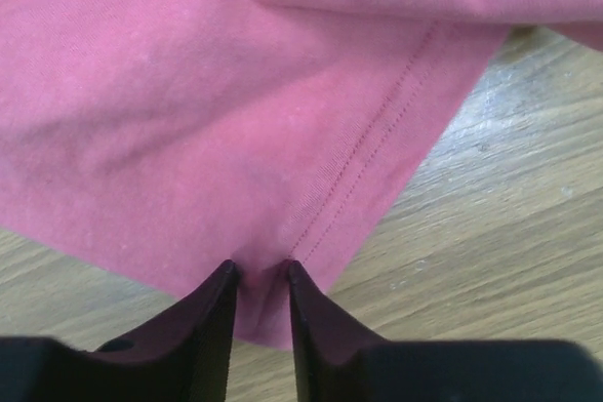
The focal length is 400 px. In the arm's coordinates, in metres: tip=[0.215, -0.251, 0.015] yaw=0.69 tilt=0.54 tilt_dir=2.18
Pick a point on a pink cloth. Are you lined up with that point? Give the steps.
Pink cloth: at (162, 123)
Spot straight below the gripper: (260, 268)
Offset right in the picture ~ -0.031 m
Offset up in the picture ~ 0.053 m
Picture right, in the arm's axes = (cos(yaw), sin(yaw)) = (cos(0.69), sin(0.69)) = (0.771, 0.637)
Picture up, in the arm's axes = (-sin(yaw), cos(yaw)) = (-0.637, 0.771)
Move = offset right * picture right + offset up * picture up = -0.031 * (0.771, 0.637) + 0.053 * (-0.637, 0.771) = (-0.058, 0.021) m
Target = tip + move = (0.215, -0.251) + (-0.058, 0.021) = (0.157, -0.230) m
Length of the move = sqrt((-0.058)**2 + 0.021**2) = 0.062 m
Lined up (within 0.02 m)? 0.062 >= 0.02, so no
